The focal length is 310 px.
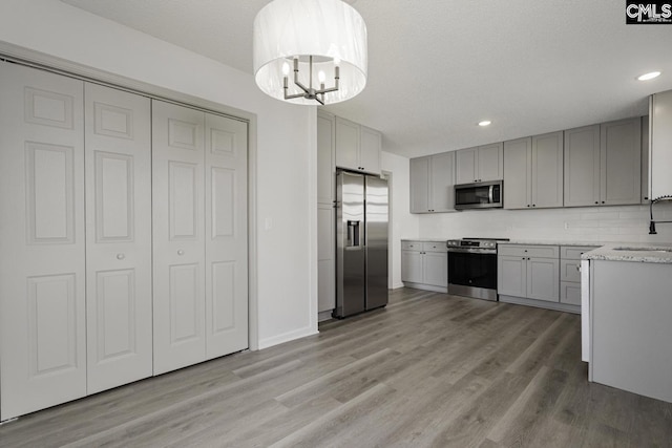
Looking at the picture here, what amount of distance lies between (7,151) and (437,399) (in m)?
2.99

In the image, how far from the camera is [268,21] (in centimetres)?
133

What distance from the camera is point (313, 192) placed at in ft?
10.9

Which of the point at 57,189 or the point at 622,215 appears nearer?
the point at 57,189

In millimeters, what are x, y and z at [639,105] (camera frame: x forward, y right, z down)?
(3510, 3394, -1325)

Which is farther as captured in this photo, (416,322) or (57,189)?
(416,322)

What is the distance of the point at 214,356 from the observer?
8.71ft

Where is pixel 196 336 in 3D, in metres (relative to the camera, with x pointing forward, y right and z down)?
(2.55, -1.13, 0.91)

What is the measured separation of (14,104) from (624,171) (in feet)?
19.2

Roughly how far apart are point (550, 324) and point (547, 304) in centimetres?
86

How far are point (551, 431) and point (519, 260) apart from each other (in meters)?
3.23

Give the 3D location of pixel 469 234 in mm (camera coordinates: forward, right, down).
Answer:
(5621, 2394, 188)

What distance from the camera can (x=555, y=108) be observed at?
11.8 ft

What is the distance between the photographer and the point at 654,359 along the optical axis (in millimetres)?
2078

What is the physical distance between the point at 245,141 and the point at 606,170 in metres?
4.48

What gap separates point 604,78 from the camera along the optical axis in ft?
9.43

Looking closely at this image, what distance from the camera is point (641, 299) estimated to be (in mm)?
2133

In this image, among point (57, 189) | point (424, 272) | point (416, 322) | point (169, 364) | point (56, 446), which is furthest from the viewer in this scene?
point (424, 272)

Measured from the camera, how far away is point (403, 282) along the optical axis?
5906 millimetres

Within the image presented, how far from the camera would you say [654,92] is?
3195 millimetres

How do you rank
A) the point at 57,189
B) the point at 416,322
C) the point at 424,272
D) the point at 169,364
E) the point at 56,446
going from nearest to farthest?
1. the point at 56,446
2. the point at 57,189
3. the point at 169,364
4. the point at 416,322
5. the point at 424,272

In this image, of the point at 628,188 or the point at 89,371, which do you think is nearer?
the point at 89,371

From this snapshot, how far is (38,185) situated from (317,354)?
2.32 metres
